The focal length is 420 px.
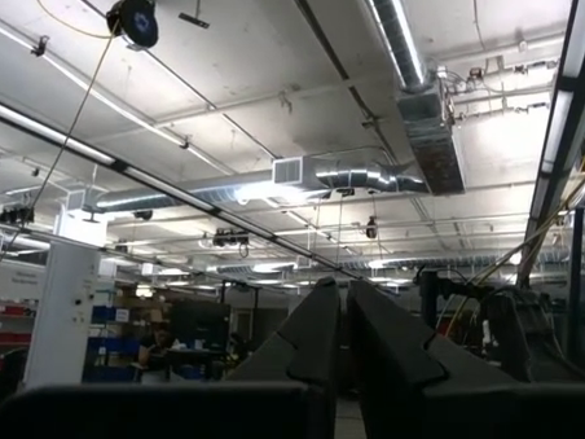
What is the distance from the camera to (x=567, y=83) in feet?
6.74

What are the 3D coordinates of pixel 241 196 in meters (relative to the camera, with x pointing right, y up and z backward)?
(-0.460, 0.211, -3.840)

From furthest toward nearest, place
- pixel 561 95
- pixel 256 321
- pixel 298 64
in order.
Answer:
1. pixel 256 321
2. pixel 298 64
3. pixel 561 95

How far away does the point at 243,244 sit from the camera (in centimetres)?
519.1

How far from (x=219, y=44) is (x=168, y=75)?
0.48 meters

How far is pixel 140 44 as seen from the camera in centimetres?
230.0

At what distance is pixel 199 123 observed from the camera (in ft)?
11.14

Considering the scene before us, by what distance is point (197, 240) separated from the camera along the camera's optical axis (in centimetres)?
529.2

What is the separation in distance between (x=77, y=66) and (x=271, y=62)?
128.5cm

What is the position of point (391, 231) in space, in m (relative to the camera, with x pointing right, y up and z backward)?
(1.250, -0.147, -5.244)

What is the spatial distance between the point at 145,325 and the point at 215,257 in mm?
1144

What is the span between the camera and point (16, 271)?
16.252 feet

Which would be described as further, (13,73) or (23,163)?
(23,163)

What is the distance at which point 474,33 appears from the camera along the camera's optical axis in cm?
238.8

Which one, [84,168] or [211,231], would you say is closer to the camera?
[84,168]

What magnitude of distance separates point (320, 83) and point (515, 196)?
2.56 m

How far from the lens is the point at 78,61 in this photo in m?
2.75

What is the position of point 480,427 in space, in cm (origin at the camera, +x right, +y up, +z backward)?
(1.9, -2.1, -4.1)

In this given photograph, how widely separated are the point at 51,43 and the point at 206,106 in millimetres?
1034

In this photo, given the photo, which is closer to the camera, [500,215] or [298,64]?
[298,64]

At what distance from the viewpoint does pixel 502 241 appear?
513.2 cm

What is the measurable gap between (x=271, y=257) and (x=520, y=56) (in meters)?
3.61

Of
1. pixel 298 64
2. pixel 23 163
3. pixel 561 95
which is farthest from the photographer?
pixel 23 163
